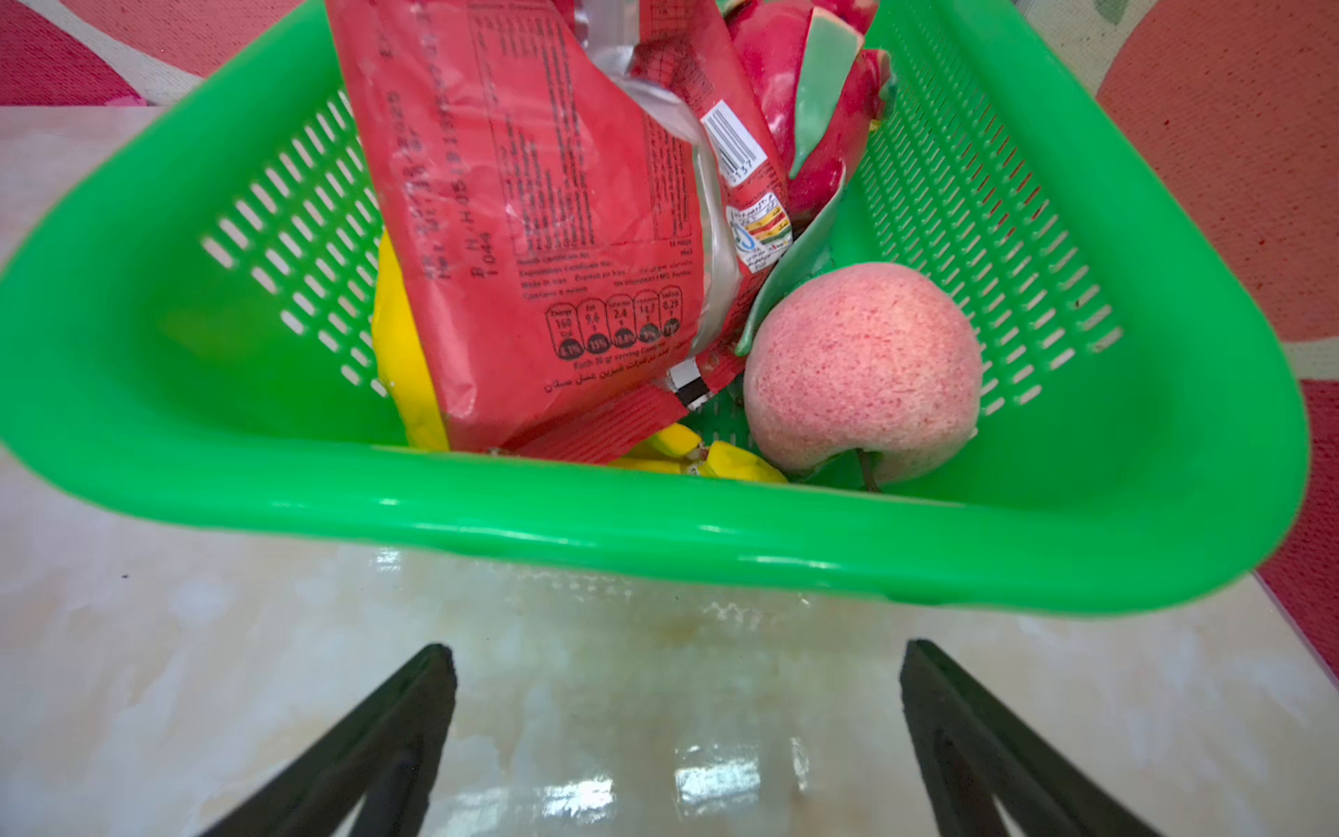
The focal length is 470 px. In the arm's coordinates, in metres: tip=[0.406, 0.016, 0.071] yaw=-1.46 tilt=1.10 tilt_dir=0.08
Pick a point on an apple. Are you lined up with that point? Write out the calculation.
Apple: at (861, 368)
Where the gripper would land if lowered vertically: (659, 712)
Offset right in the image ≈ 0.050 m
Offset up in the image ≈ 0.068 m
Image right, in the arm's axes = (cos(yaw), sin(yaw)) = (cos(-1.46), sin(-1.46)) = (0.111, -0.994)
Image up, in the arm's axes = (-sin(yaw), cos(yaw)) = (0.994, 0.111)
Move = offset right × image right + offset up × image up = 0.050 × (0.111, -0.994) + 0.068 × (0.994, 0.111) = (0.073, -0.042) m
Target = tip + move = (0.406, 0.016) + (0.073, -0.042) = (0.479, -0.026) m
Length of the move = √(0.073² + (-0.042)²) = 0.084 m
Lined up (within 0.02 m)? 0.084 ≥ 0.02, so no
